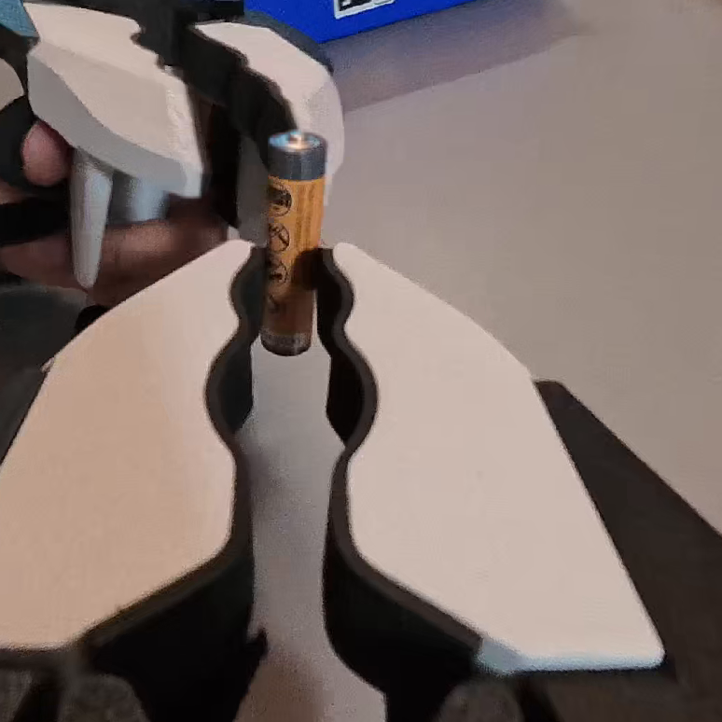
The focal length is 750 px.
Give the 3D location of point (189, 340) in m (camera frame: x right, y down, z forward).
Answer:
(-0.024, -0.003, 0.101)

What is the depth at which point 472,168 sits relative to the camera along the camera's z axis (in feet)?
1.189

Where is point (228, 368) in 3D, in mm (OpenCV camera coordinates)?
(-18, 1, 99)

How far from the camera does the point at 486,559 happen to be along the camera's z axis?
77 mm

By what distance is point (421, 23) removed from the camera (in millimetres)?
471

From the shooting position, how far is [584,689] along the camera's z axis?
6.7 centimetres

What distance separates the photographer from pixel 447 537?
7.8 cm

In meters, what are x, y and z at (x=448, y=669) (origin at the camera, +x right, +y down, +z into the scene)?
(0.007, 0.027, 0.072)

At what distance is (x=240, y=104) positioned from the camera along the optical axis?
0.169 meters

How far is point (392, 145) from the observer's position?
1.249ft

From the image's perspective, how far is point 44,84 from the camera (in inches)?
5.86

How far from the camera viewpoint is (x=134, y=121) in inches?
5.31
